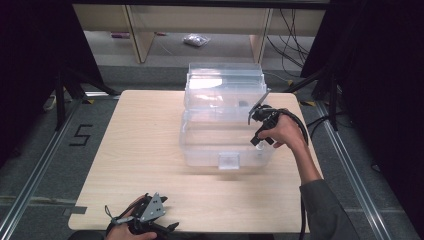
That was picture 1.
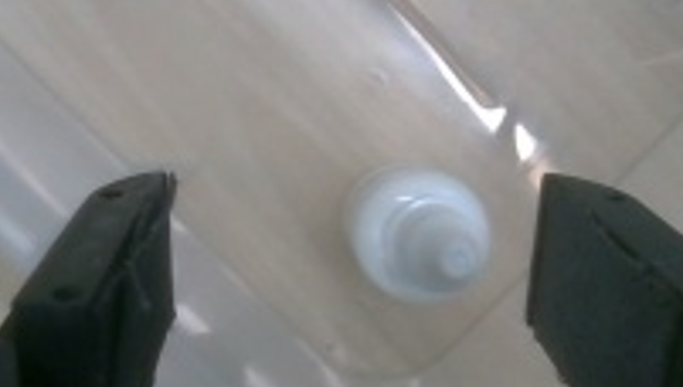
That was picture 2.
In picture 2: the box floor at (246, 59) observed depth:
216 mm
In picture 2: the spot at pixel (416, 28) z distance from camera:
220 mm
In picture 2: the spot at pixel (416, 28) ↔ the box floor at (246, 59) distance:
51 mm
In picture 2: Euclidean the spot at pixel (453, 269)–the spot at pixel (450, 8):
77 mm
